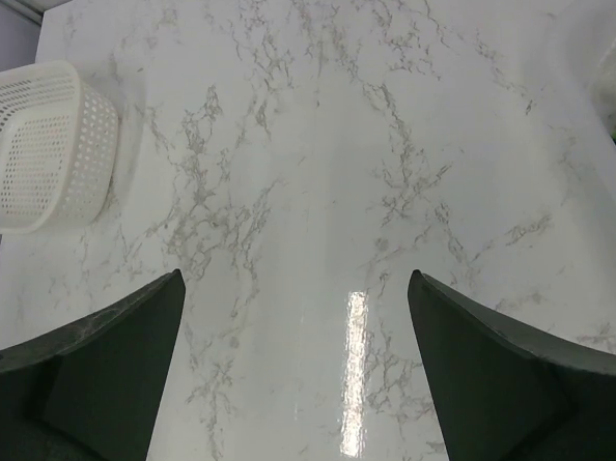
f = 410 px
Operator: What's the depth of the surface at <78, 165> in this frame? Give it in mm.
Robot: 507 millimetres
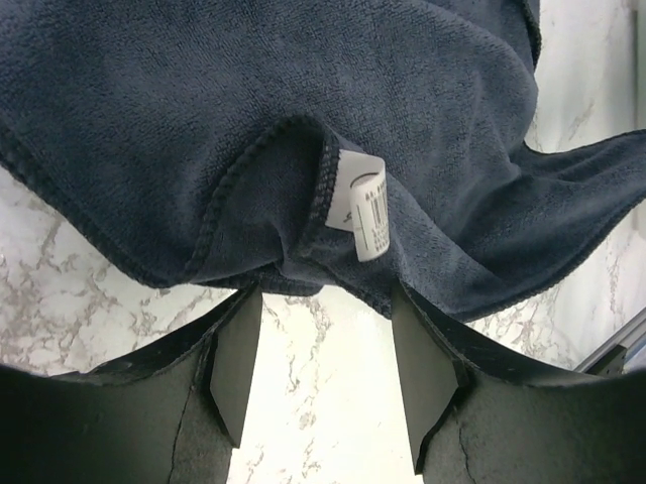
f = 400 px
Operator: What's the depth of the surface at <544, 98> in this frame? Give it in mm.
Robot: 280 millimetres
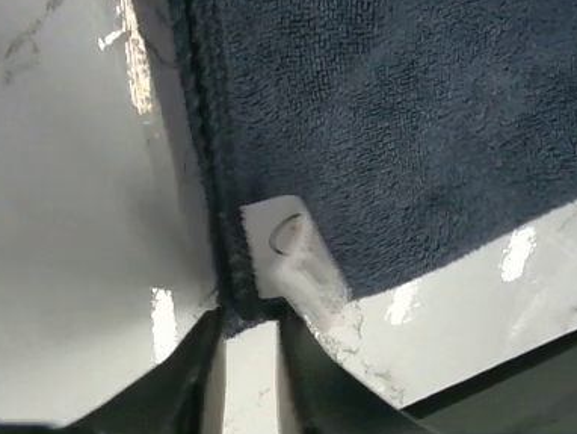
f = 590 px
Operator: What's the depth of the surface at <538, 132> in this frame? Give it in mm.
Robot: 170 millimetres
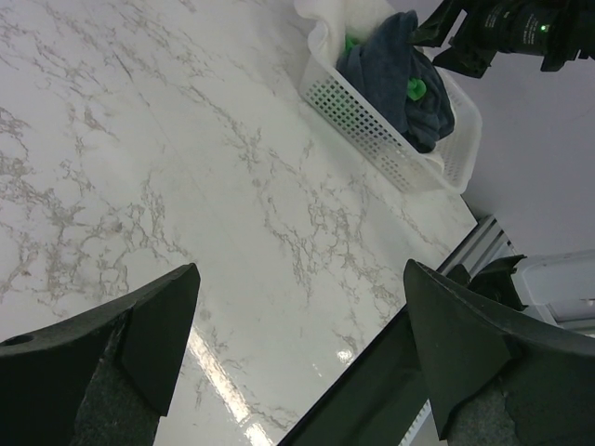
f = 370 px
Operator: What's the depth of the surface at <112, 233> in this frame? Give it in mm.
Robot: 393 millimetres
